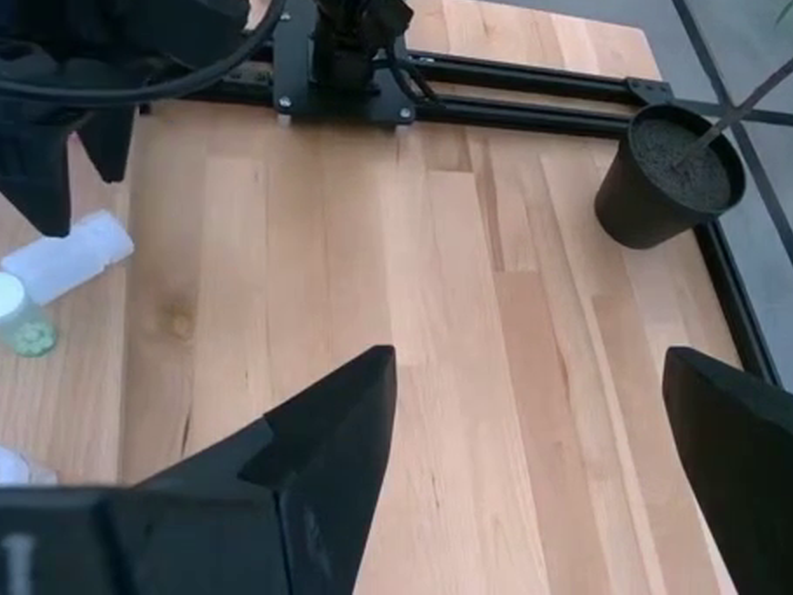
Query: For a narrow frame that holds only half the photo, right or left, which half should go in so the plant pot at [650, 210] is excluded?
Result: left
Query: From the middle of the image, which direction, right or left, should a sideways sweep go so that it meets the plant pot at [650, 210] on its way to the border?
Result: right
